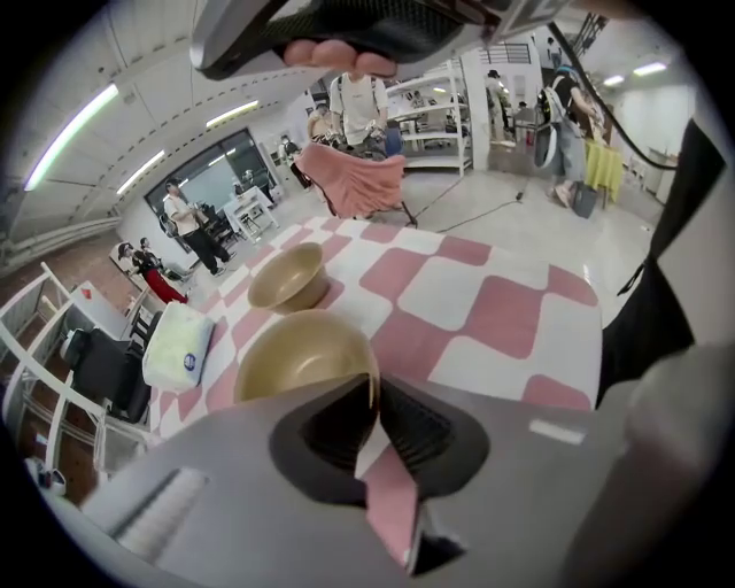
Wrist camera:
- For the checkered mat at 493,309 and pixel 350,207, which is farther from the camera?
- Pixel 350,207.
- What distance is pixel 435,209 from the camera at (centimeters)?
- Around 156.5 cm.
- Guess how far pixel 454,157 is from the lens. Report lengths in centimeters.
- Around 215.8 cm.
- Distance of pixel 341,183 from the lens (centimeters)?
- Around 104.9 cm.
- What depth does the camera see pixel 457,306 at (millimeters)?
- Around 158 mm.
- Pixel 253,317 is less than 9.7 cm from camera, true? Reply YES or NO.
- NO.
